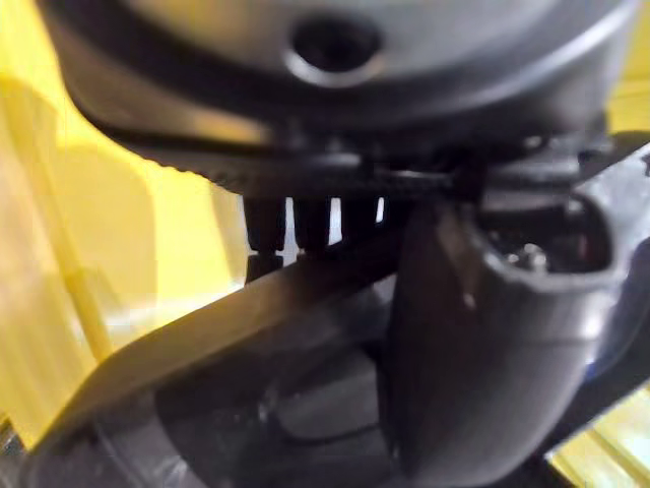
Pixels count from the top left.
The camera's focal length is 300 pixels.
Operator: Please report the distance between the lens and the spot at pixel (73, 472). No need to be exact.
Robot: ~7 cm
Operator: What is the depth separation between the spot at pixel (598, 298) and the spot at pixel (152, 447), the farther of the two? No need to be exact.
Robot: ~3 cm
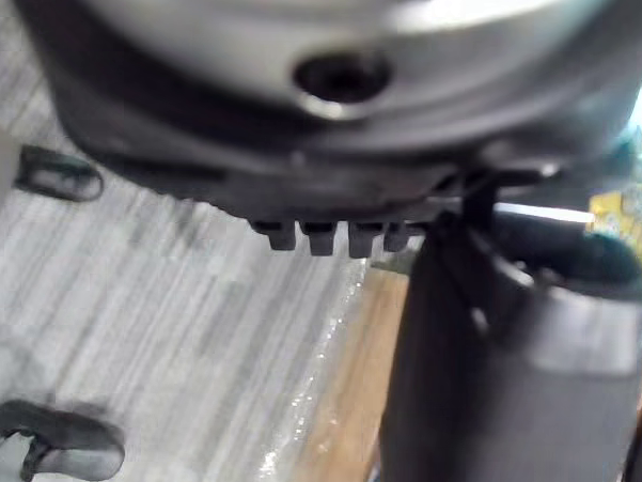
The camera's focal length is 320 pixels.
Operator: Please report the distance between the lens and the spot at pixel (170, 115). No need to be exact.
Robot: ~5 cm
Operator: What is the depth separation between the spot at pixel (173, 262) and the spot at pixel (255, 452), the farther of the two? No need to be exact.
Robot: ~13 cm
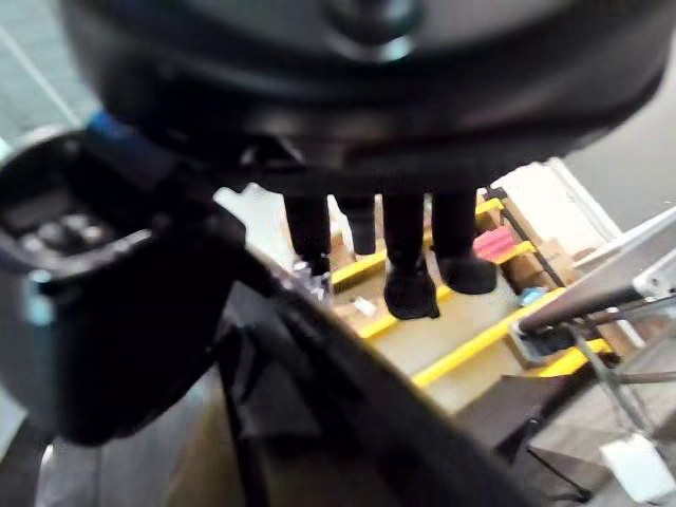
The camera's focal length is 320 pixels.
Operator: Please report the distance between the lens and the spot at pixel (507, 156). No need to be exact.
Robot: ~6 cm
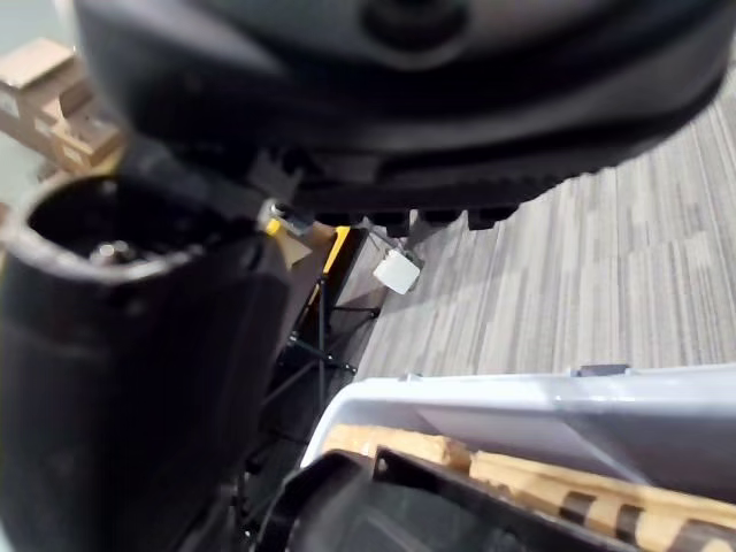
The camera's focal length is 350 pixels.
Operator: Please report the distance between the lens and the spot at pixel (419, 60). No need to be exact.
Robot: ~4 cm
